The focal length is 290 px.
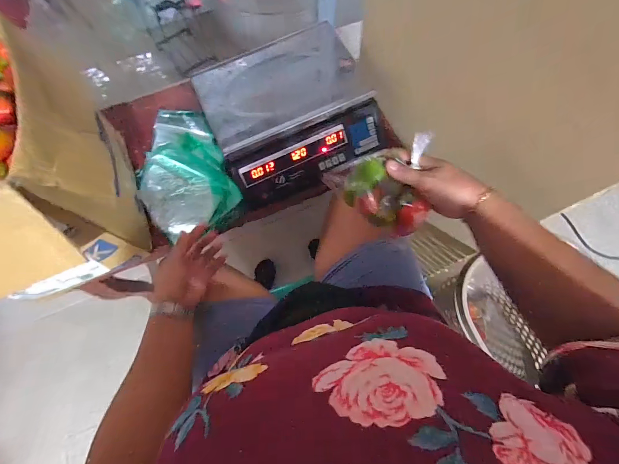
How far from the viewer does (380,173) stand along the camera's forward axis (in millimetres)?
379

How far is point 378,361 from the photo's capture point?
0.689 ft

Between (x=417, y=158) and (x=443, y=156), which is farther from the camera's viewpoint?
(x=443, y=156)

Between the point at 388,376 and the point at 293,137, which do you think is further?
the point at 293,137

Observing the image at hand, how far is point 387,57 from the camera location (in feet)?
2.118

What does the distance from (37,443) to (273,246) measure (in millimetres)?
1070

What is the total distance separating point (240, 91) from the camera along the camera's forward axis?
627 millimetres

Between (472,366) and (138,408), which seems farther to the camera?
(138,408)

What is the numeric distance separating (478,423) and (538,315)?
224 mm

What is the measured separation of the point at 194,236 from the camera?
48.5 cm

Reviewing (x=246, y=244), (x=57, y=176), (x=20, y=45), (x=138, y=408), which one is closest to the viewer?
(x=138, y=408)

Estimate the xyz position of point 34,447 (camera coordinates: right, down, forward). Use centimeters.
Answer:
(-95.5, 74.8, 100.3)

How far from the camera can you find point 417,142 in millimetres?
362

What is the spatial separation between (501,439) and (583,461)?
3.2 centimetres

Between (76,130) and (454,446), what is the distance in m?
0.583

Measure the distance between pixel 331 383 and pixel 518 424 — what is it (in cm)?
10.9

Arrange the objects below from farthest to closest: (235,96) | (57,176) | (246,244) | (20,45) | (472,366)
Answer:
(246,244) > (235,96) > (20,45) > (57,176) > (472,366)

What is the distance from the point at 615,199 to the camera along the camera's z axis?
1.091 metres

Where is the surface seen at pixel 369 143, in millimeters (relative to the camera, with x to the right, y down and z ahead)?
(134, -198, 643)

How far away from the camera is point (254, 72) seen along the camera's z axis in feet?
2.134

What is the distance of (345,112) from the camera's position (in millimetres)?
609

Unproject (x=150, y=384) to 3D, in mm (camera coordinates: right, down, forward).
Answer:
(-204, 194, 370)

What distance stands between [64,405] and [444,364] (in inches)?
56.62
